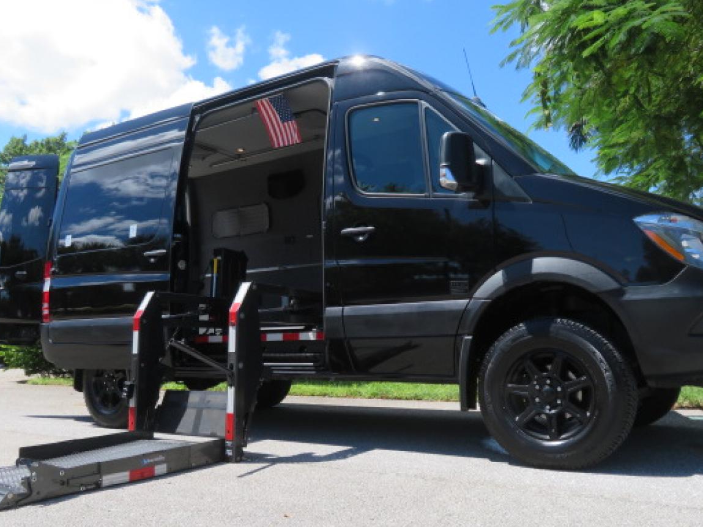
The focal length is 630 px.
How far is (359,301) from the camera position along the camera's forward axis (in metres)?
4.53

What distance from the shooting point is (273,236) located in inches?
312

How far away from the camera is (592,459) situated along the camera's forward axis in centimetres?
361

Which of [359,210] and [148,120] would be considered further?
[148,120]

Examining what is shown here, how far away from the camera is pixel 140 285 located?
5.81 meters

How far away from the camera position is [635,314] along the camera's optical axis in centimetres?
358

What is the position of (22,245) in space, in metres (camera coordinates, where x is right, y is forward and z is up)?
(-3.61, 6.94, 0.20)

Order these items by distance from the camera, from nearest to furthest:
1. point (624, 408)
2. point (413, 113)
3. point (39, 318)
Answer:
point (624, 408) < point (413, 113) < point (39, 318)

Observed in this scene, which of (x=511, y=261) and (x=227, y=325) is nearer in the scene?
(x=511, y=261)

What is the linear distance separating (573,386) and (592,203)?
3.64ft

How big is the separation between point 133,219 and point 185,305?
1.04 metres

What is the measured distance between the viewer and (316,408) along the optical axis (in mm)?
7631

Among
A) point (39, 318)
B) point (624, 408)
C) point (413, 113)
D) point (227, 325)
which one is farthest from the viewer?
point (39, 318)

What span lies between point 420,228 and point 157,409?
2.51 meters

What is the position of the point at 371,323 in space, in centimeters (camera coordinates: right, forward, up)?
(14, 445, -43)

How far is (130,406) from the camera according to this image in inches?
185

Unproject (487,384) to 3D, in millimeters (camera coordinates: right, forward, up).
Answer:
(867, 3957, -771)

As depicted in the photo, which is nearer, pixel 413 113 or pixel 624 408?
pixel 624 408

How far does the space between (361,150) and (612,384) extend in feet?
7.89

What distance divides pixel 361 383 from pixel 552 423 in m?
6.41

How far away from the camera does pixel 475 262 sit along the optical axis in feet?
13.4

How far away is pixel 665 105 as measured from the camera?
318 inches

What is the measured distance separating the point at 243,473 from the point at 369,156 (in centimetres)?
239
